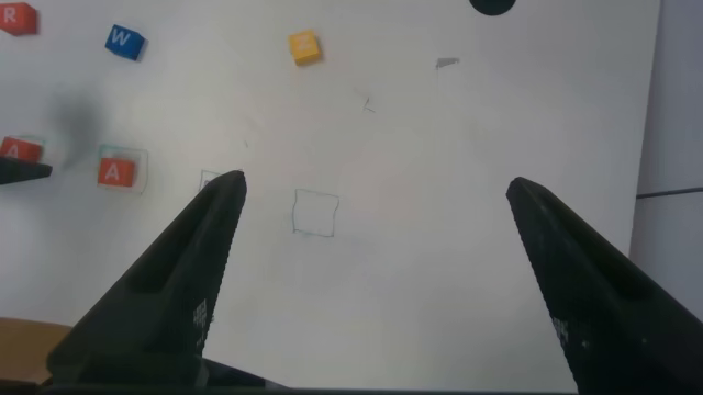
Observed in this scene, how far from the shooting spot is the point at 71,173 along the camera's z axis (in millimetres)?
409

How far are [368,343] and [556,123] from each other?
334 millimetres

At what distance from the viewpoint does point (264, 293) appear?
402 mm

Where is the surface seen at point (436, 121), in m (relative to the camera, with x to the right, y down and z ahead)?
(0.102, -0.093, 0.414)

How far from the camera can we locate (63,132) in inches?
16.24

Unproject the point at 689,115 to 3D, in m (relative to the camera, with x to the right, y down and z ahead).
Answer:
(0.363, -0.092, 0.377)

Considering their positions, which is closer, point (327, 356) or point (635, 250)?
point (327, 356)

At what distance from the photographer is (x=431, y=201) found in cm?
40.8

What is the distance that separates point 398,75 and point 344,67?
0.06 meters

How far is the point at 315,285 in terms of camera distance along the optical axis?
1.321 ft

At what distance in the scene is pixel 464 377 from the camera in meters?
0.40

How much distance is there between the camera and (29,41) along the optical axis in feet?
1.38

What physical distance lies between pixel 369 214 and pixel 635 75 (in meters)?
0.35

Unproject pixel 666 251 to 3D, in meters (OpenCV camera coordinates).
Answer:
(0.351, 0.056, 0.390)

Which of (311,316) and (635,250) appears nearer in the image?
(311,316)

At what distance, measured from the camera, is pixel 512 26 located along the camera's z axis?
1.377 feet

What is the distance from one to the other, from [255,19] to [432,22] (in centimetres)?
20.9

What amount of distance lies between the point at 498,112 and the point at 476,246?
158 mm

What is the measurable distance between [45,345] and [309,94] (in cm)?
41.7

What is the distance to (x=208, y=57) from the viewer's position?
417 mm
